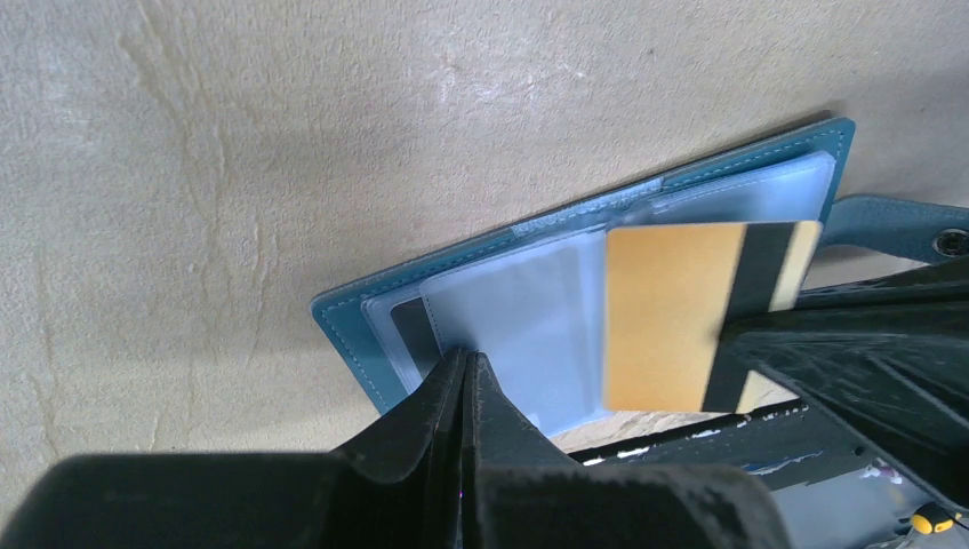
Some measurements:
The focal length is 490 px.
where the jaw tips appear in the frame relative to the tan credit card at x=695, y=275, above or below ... Below.
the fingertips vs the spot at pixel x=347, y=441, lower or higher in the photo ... Higher.
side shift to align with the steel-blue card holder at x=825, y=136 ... Right by 10.3 cm.
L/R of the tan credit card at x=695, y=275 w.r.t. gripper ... Right.
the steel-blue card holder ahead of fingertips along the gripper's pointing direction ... 4.2 cm.
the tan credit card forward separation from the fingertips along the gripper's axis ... 1.5 cm.
